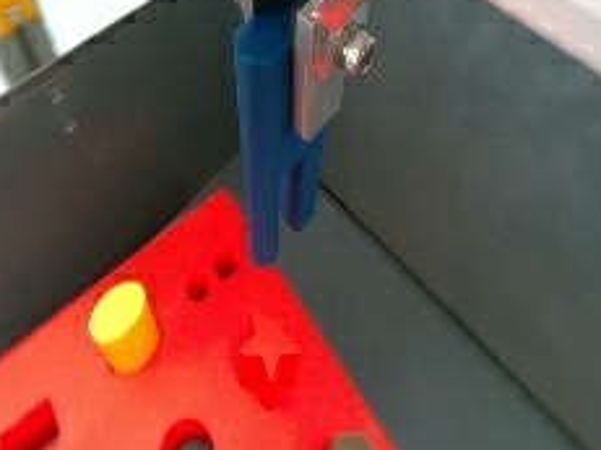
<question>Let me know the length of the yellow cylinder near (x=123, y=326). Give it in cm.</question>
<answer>4.8 cm</answer>
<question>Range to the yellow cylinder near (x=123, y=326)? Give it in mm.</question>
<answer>241 mm</answer>
